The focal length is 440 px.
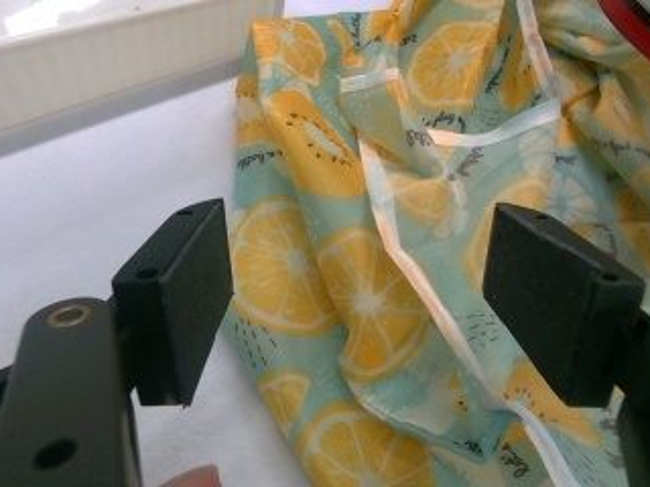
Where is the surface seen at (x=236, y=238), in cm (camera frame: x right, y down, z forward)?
(-3.2, -0.2, 16.2)

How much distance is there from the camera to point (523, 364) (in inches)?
5.50

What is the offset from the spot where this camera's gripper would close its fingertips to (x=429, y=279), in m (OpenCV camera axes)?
(0.026, 0.016, 0.027)

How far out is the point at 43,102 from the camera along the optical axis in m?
0.179

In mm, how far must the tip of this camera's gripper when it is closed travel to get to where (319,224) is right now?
39

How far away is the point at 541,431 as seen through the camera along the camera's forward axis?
98 mm

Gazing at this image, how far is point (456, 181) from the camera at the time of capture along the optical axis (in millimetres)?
160

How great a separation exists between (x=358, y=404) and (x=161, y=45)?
16.9 centimetres

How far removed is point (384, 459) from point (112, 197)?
0.139m

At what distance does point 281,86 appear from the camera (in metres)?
0.162

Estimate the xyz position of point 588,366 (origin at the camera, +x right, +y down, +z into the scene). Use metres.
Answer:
(0.046, 0.022, 0.077)

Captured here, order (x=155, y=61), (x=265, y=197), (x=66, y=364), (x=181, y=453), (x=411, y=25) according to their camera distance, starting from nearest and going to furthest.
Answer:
1. (x=66, y=364)
2. (x=181, y=453)
3. (x=265, y=197)
4. (x=155, y=61)
5. (x=411, y=25)

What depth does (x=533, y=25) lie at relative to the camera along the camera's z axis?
0.194m

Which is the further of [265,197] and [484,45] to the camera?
[484,45]

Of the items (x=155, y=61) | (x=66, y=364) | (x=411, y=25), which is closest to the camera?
(x=66, y=364)

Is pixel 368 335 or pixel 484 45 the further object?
pixel 484 45

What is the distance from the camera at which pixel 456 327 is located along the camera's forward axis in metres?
0.113

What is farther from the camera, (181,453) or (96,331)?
(181,453)

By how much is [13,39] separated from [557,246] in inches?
7.28

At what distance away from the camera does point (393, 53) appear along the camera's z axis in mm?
187

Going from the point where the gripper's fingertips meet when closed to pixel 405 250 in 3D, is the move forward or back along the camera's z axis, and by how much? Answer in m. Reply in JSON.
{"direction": "forward", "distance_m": 0.031}

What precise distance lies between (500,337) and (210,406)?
0.094m

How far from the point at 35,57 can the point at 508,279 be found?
0.589 ft

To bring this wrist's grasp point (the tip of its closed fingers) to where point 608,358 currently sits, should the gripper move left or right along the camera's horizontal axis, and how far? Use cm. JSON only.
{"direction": "right", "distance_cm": 4.4}

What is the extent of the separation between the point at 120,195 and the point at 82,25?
0.213 feet

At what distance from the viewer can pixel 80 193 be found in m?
0.174

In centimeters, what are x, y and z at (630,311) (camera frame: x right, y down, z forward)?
(5.1, 1.1, 7.3)
